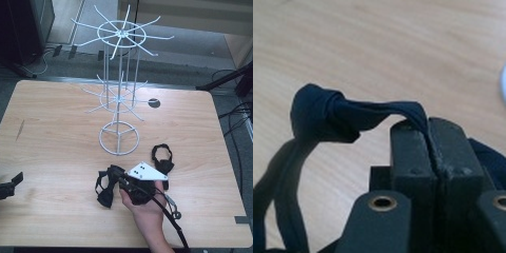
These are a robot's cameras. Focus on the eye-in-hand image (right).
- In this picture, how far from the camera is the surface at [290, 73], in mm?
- About 296 millimeters.
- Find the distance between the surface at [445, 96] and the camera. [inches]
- About 9.4 inches.
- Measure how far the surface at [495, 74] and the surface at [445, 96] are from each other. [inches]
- About 1.6 inches.
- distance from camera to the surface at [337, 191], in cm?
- About 19.8 centimeters.
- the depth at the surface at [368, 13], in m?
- About 0.351 meters.
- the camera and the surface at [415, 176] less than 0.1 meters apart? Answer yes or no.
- Yes.
